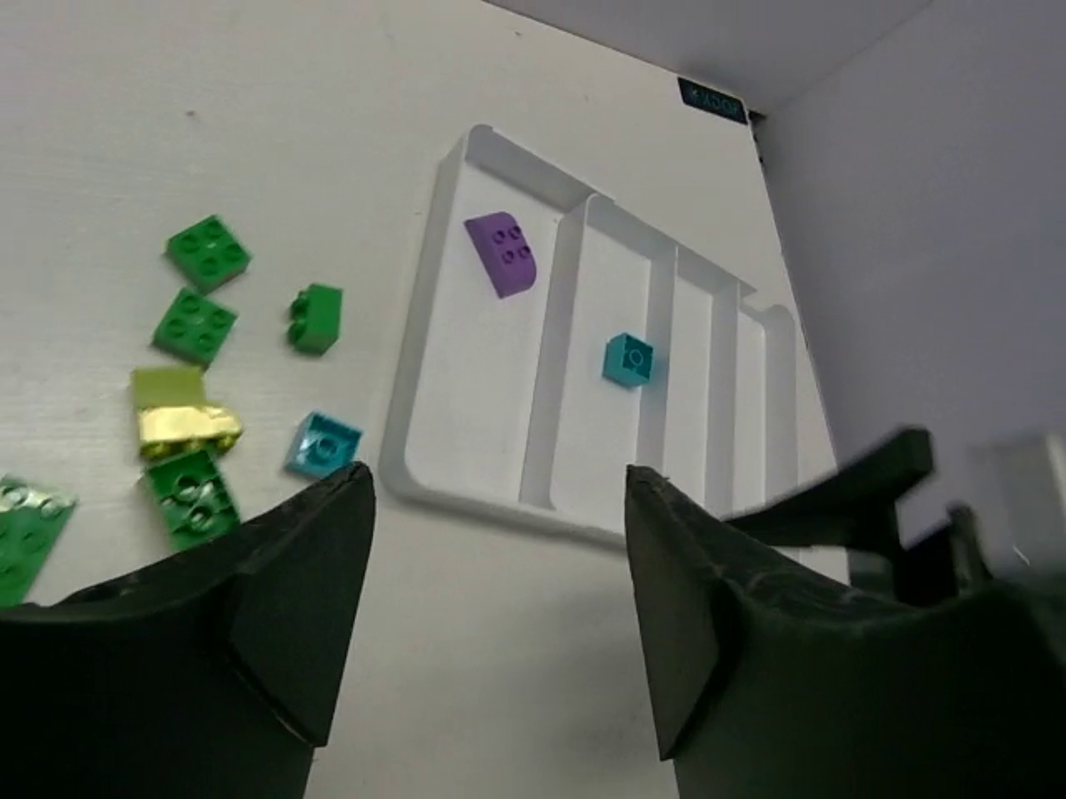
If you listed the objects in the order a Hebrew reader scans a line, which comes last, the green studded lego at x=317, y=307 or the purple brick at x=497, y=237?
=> the green studded lego
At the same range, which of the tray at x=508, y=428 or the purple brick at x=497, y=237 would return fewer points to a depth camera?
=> the purple brick
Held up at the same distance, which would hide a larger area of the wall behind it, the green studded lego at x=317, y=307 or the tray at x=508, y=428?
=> the tray
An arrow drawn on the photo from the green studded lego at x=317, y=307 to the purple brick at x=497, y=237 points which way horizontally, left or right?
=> right
